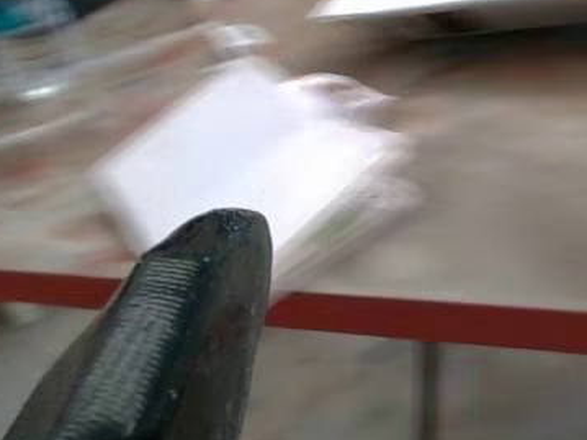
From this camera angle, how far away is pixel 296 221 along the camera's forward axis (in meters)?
0.243

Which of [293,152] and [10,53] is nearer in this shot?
[293,152]

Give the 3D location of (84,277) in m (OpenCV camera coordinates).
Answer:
(-0.081, 0.022, 0.274)

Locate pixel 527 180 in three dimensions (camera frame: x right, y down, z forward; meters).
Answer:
(0.088, -0.015, 0.242)

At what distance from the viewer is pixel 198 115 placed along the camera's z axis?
0.321m

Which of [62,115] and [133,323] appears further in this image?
[62,115]

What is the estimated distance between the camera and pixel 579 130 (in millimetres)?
261

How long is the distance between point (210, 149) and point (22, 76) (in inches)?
9.74

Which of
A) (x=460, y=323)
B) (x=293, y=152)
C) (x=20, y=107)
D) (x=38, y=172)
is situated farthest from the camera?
(x=20, y=107)

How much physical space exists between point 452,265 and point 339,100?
4.06 inches

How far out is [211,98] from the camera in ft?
1.080

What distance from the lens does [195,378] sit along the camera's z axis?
2.62 inches

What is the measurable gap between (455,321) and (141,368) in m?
0.166

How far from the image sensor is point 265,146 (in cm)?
28.1

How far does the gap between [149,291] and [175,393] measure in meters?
0.013

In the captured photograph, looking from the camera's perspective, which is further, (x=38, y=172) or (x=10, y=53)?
(x=10, y=53)

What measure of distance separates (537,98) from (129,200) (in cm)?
18.6

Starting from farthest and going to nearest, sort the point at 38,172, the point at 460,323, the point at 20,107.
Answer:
1. the point at 20,107
2. the point at 38,172
3. the point at 460,323

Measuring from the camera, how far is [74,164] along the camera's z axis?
0.353 meters

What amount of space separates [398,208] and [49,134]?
0.772ft

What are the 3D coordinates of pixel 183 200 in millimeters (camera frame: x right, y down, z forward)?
(-43, -8, 273)

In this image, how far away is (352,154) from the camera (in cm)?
25.6

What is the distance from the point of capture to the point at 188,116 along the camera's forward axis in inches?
12.72
